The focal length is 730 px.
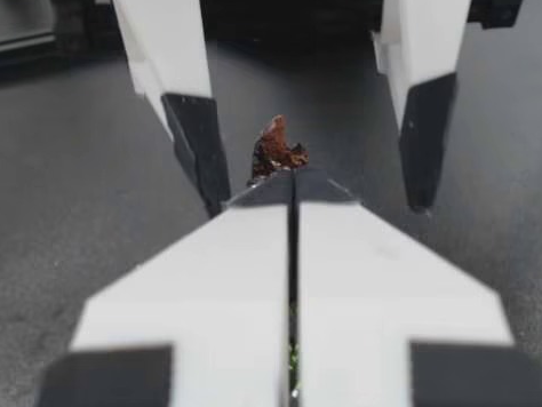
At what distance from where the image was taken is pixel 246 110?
51.7 cm

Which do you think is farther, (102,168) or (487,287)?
(102,168)

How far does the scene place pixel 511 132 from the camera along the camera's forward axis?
0.454 meters

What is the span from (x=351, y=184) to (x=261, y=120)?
0.091 metres

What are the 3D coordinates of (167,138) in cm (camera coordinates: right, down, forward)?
(-7.3, -4.6, 51.4)

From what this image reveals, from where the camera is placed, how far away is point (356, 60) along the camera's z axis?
53.0 centimetres

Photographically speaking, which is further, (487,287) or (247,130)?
(247,130)

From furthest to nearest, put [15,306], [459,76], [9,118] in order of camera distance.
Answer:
[9,118], [459,76], [15,306]

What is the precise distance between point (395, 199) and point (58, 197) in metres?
0.227

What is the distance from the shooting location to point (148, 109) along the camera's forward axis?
21.28 inches

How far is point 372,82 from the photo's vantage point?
51.0cm

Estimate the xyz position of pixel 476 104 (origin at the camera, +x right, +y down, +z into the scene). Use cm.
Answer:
(13.5, -6.5, 47.5)

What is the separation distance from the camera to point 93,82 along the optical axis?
0.575 metres

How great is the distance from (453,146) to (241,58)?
187 millimetres

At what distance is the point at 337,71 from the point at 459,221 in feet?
0.534

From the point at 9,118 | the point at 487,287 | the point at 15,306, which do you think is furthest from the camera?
the point at 9,118

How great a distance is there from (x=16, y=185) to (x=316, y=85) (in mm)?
223

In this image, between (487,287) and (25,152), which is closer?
(487,287)

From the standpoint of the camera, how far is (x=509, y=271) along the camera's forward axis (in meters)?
0.390

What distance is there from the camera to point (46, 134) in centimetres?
54.6

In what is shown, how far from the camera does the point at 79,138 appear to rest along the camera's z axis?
53.4 cm

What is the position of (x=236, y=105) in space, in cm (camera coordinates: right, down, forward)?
(-2.5, -7.0, 52.3)

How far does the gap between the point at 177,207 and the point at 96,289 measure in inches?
2.86
